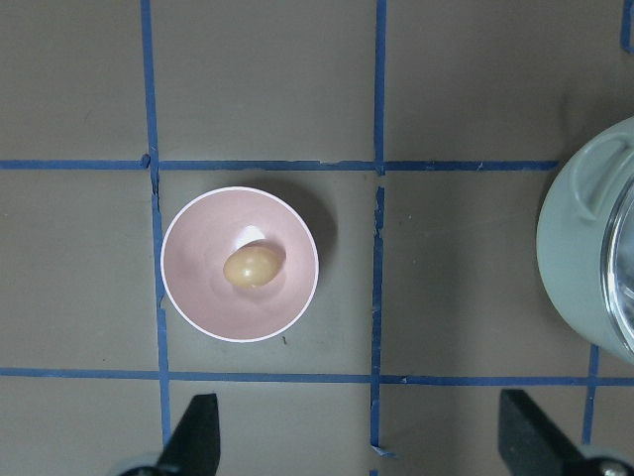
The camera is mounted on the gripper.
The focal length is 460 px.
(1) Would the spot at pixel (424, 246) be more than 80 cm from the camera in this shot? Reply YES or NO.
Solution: NO
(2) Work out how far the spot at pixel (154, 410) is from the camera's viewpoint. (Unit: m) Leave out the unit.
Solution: 0.529
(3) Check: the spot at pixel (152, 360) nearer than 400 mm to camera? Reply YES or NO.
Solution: NO
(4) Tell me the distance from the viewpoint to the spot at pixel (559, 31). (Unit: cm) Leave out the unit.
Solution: 45.4
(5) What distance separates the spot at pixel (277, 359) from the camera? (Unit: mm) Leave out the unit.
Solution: 515
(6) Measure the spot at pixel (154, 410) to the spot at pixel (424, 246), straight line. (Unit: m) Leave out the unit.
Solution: 0.360
